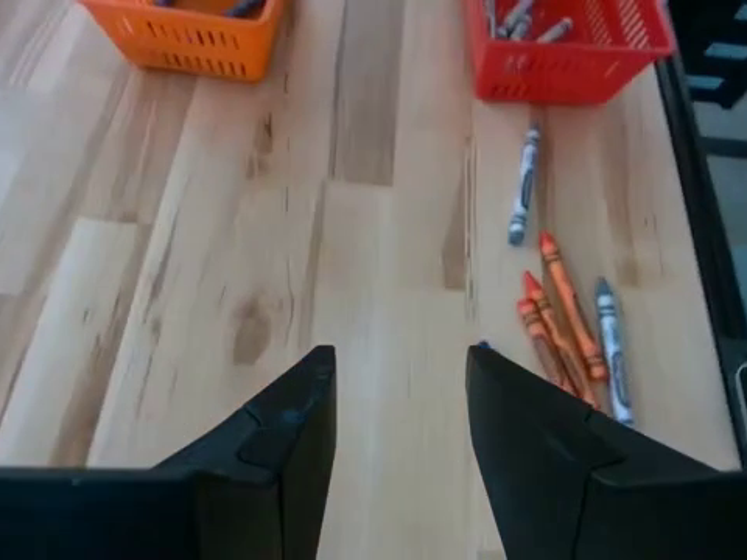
Question: do the fingertips overshoot the grey-blue crayon located at <612, 341> when the gripper goes 11 centimetres forward?
Answer: no

Question: Measured against the grey-blue crayon located at <612, 341>, does the orange tray located at <179, 38> sit left or right in the frame?
Answer: left

Question: Direction in the image for moving the orange tray located at <179, 38> to the grey-blue crayon located at <612, 341>? Answer up or down.
Answer: down

